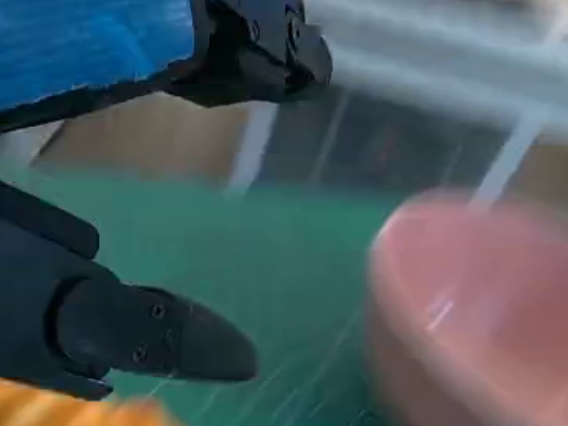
| the spot at pixel (306, 84) depth value (centimeters) | 13.4 |
| the spot at pixel (530, 98) distance from the spot at pixel (286, 332) (centimeters) | 71.0 |
| estimated depth of the spot at pixel (558, 300) (centimeters) | 40.0 |
| the spot at pixel (329, 329) camera depth (centimeters) | 41.3 |
| 3D distance between the spot at pixel (109, 214) and the spot at pixel (558, 300) (centimeters) | 31.1 |
| camera range to the spot at pixel (286, 332) (centimeters) | 39.7 |
| the spot at pixel (109, 214) depth from viewpoint (centimeters) | 44.0 |
